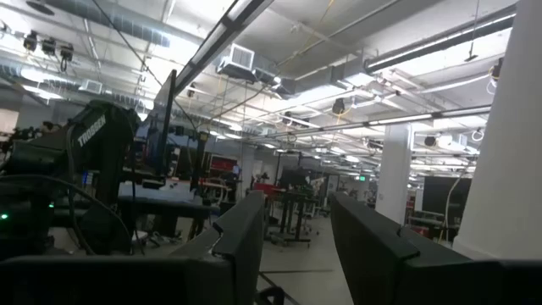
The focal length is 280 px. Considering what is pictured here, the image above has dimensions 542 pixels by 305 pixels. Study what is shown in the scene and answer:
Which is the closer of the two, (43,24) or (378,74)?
(378,74)

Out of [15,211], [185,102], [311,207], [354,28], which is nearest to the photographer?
[15,211]

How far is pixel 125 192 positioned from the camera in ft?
3.69

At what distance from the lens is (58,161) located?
0.41m

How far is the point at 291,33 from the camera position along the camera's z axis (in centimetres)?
334.3

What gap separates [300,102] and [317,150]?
1.07 m

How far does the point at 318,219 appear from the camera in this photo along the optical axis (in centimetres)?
570.5

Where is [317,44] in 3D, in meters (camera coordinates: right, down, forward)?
(0.568, -1.368, 3.427)

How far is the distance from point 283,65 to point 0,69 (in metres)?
4.64

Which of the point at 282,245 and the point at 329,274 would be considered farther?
the point at 282,245

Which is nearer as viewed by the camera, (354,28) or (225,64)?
(354,28)

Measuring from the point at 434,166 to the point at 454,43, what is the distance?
9.417 feet

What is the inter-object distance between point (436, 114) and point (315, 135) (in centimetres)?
218.5

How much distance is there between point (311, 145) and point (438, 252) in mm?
5514

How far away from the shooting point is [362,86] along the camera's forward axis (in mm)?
3916

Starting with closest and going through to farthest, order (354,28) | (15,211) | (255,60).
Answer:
(15,211)
(354,28)
(255,60)

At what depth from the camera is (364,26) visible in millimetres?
2978

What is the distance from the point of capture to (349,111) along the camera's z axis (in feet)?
17.06

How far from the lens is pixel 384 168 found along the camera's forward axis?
4917mm

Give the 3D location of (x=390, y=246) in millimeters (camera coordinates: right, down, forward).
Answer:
(28, 22, 64)

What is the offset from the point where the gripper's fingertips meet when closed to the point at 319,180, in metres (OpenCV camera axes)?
(0.927, 0.511, 5.268)

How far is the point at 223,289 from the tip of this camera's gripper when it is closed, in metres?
0.06

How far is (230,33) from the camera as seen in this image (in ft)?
7.90

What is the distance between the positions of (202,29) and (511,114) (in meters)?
3.81

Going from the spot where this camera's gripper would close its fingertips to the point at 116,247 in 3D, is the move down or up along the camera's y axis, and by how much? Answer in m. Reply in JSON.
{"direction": "down", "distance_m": 0.197}

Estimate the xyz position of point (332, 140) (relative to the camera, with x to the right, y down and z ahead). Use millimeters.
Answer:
(1211, -271, 5488)

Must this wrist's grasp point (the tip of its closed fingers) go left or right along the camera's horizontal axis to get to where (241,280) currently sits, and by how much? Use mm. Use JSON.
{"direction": "left", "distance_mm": 18}
